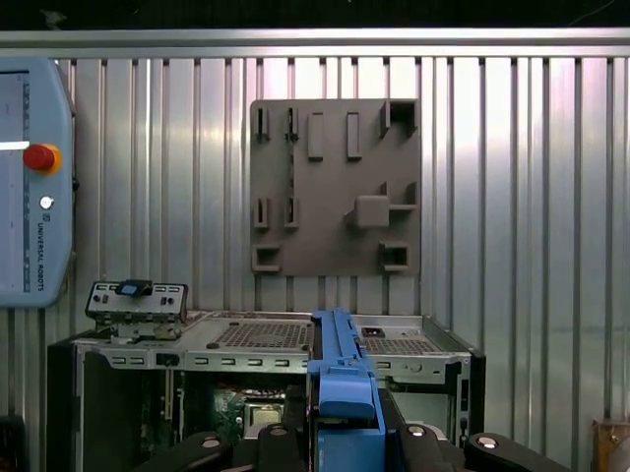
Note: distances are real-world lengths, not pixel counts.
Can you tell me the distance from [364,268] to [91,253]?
0.346 m

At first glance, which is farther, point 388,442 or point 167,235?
point 167,235

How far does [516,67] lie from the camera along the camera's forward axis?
486mm

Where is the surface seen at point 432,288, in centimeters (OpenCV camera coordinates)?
(14.7, 6.0, 48.7)

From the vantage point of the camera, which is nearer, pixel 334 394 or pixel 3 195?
pixel 334 394

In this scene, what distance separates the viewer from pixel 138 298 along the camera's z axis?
0.359 meters

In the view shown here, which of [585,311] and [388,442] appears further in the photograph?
[585,311]

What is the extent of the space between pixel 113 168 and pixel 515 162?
506 millimetres

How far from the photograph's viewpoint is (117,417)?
0.400m

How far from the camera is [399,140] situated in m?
0.477

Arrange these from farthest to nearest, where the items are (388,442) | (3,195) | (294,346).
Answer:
(3,195), (294,346), (388,442)

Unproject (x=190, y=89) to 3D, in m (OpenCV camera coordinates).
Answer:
(-0.157, -0.190, 0.487)

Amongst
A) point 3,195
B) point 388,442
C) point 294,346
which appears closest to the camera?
point 388,442

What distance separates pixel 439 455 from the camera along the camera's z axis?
97mm

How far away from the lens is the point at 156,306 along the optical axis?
35.6 centimetres

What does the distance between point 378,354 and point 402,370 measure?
0.022 m

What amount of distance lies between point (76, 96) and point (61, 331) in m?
0.300

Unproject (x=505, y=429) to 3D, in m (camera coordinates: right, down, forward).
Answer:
(0.241, 0.239, 0.489)

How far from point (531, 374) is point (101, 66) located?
26.39 inches

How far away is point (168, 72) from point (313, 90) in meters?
0.185

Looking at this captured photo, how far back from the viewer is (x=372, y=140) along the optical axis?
476mm

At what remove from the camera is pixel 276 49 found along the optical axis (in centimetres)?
48.5

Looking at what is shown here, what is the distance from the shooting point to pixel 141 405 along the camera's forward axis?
0.472 m
